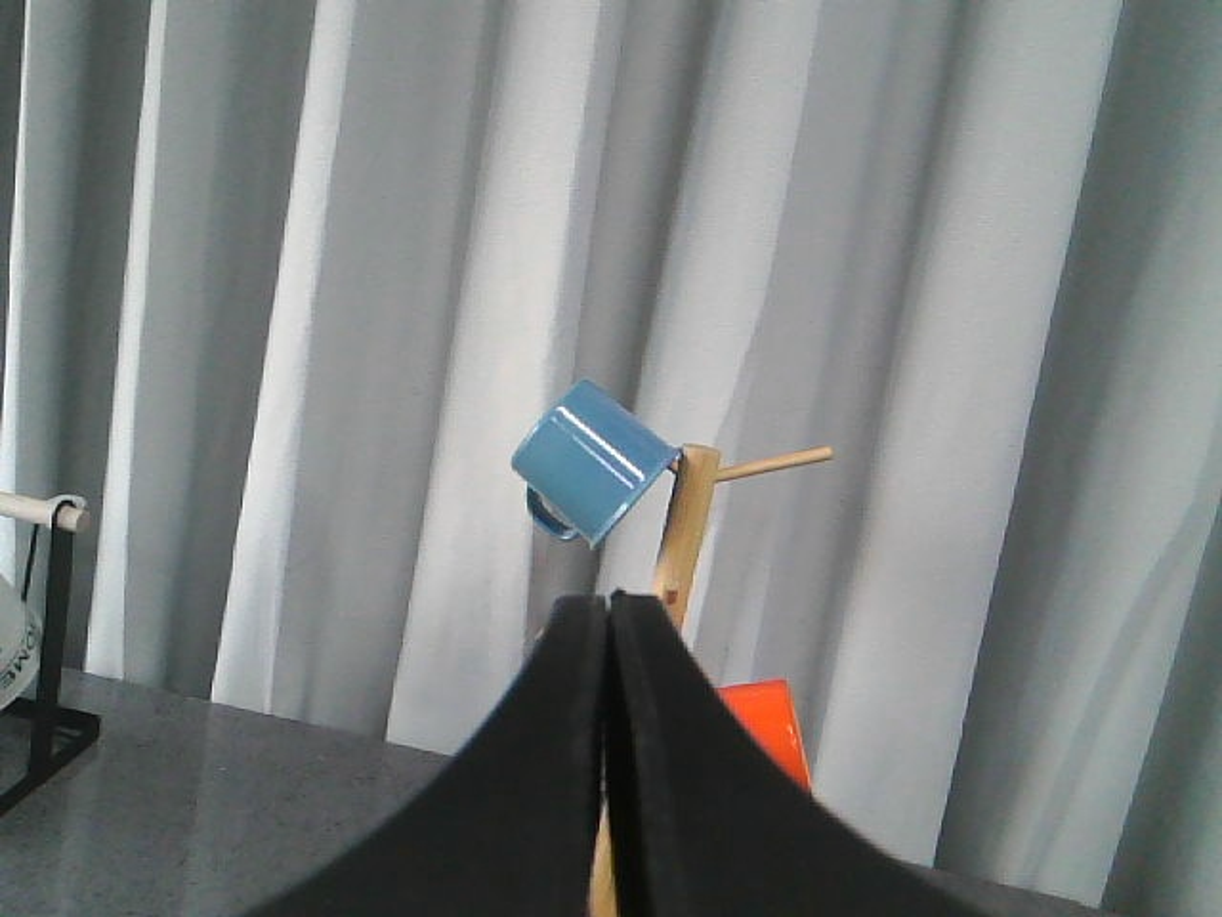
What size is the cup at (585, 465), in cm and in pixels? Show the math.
Physical span ≈ 6.7 cm
Opposite edges: (538, 423), (630, 506)
Apparent span = √((630 - 538)² + (506 - 423)²) = 124 px
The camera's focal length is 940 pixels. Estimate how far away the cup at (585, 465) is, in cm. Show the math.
Distance = focal length × physical span / apparent span = 940 × 6.7 / 124 = 50.8 cm
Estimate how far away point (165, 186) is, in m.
0.633
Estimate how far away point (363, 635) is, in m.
0.715
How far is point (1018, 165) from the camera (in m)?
0.584
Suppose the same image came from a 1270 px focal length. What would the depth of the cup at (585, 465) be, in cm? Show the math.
Distance = focal length × physical span / apparent span = 1270 × 6.7 / 124 = 68.6 cm
